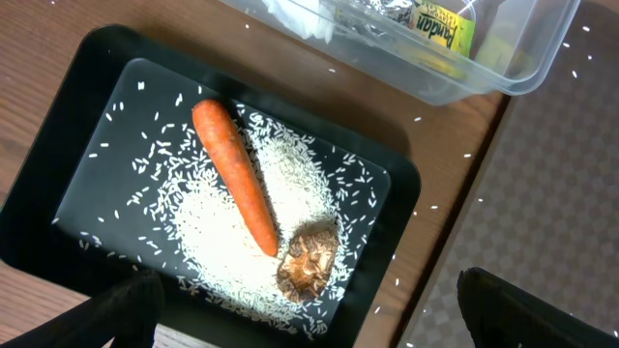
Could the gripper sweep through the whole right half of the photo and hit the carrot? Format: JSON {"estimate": "no"}
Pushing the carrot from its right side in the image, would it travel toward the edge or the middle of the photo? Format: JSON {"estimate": "the edge"}
